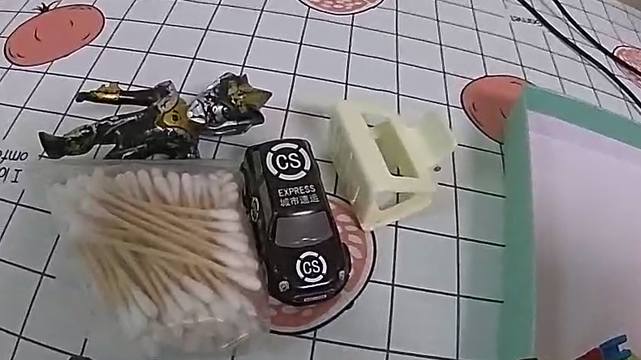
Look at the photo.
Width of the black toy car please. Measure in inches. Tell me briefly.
Roughly 1.3 inches.

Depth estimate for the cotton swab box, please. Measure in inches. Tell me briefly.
About 6.7 inches from the camera.

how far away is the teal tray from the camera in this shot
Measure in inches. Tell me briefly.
7.7 inches, roughly.

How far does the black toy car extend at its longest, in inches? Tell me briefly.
Estimated 2.6 inches.

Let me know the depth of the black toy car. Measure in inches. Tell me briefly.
I'd say 7.3 inches.

